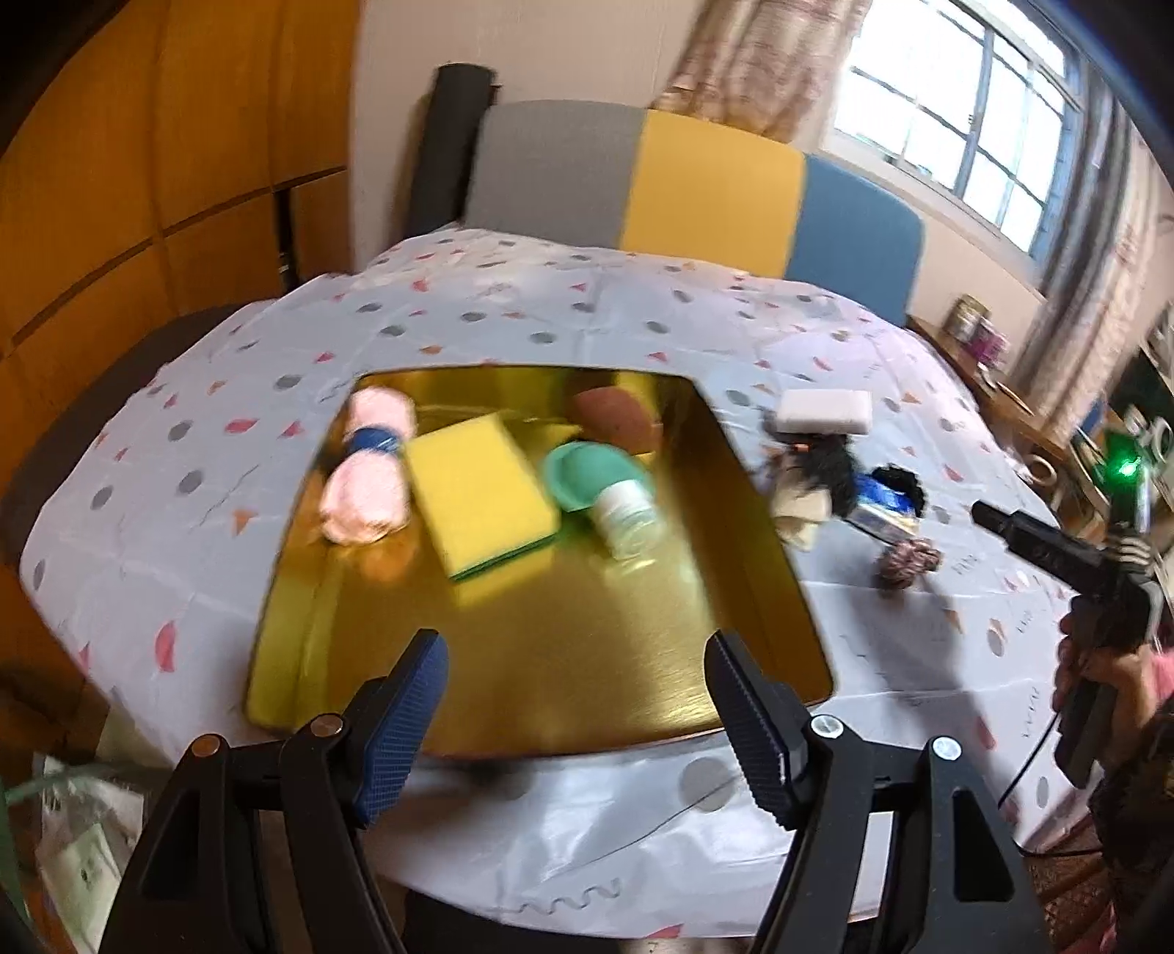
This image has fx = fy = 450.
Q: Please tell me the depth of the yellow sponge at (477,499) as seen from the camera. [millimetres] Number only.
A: 263
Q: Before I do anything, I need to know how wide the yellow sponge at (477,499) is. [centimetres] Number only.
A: 7.5
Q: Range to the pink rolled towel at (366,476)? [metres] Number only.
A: 0.258
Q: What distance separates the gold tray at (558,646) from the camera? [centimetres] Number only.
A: 24.2
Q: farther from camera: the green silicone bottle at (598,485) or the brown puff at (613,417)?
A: brown puff
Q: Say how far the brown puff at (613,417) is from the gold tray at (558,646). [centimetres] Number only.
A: 17.0
